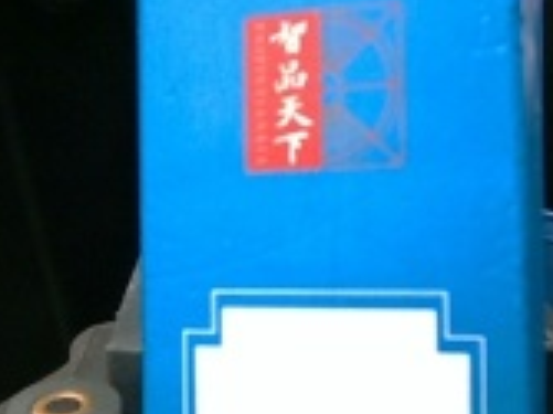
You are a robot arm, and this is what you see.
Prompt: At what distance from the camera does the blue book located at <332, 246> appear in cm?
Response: 6.8 centimetres

